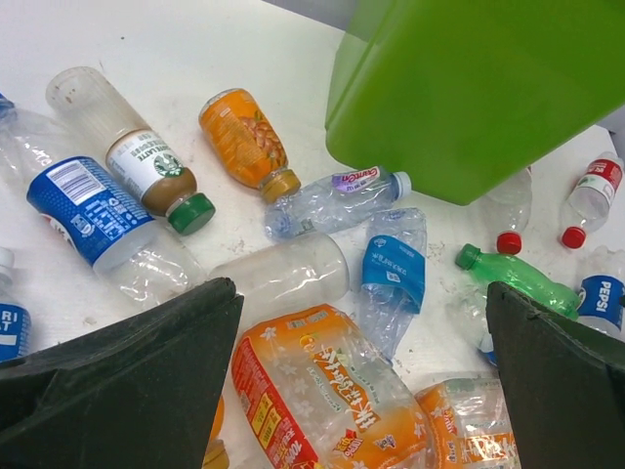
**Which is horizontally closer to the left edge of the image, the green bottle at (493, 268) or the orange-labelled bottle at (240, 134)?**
The orange-labelled bottle.

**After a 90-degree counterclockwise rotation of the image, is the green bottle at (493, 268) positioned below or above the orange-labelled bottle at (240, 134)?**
Above.

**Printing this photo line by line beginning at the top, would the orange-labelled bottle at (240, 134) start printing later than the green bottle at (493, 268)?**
No.

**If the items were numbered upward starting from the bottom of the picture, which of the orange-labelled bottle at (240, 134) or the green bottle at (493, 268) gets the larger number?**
The orange-labelled bottle.

